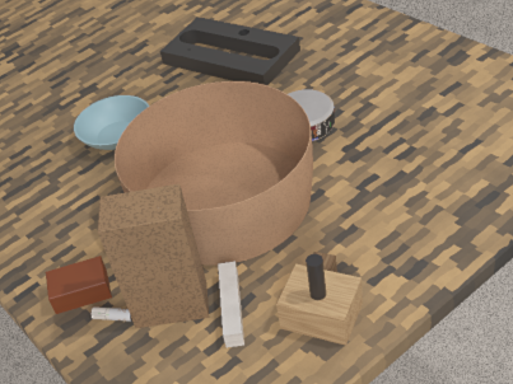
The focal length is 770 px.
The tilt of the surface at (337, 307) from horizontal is 0 degrees.
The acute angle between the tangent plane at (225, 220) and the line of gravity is 2 degrees.
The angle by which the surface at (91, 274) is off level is 0 degrees.
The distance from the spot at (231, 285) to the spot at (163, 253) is 116 millimetres.
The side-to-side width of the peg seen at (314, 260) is 18 millimetres.
